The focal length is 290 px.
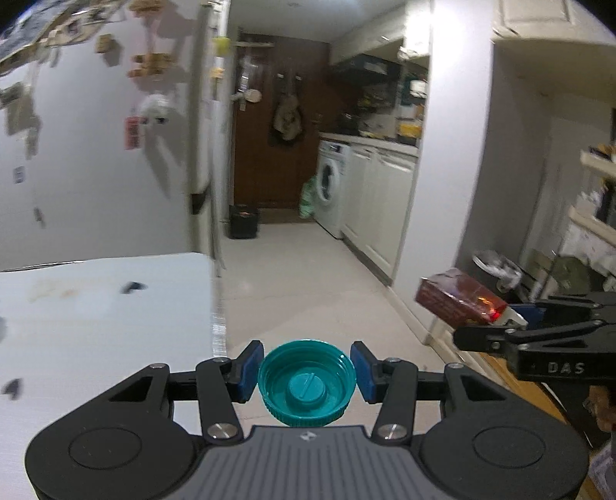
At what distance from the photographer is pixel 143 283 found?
30.9 centimetres

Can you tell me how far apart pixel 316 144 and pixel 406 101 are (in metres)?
1.130

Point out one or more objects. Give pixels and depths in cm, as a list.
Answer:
- white table [96, 308]: 25.6 cm
- brown door [256, 144]: 264.8 cm
- black bin [243, 222]: 232.3 cm
- washing machine [331, 189]: 243.3 cm
- teal bottle cap [307, 389]: 12.8 cm
- bagged waste basket [497, 267]: 104.6 cm

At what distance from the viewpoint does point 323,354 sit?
0.453 feet

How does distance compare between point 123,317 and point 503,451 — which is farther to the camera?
point 123,317

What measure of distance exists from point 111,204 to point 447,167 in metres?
1.355

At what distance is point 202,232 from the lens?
1007 millimetres

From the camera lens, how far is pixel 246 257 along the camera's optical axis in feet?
6.806

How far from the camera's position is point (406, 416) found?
6.5 cm

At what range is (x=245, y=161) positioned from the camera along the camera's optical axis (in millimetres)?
2698

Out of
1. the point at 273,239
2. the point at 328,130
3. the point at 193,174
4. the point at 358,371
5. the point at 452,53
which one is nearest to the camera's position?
the point at 358,371

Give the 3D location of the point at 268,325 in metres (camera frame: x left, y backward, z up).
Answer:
(0.196, -1.436, -0.230)

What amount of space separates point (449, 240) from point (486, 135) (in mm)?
510

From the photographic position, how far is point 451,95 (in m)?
0.992

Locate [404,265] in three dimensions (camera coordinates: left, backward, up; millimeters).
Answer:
(-549, -1573, 83)

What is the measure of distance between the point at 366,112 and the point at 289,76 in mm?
892

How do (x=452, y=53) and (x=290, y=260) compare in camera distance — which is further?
(x=290, y=260)

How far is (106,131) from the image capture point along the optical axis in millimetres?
627
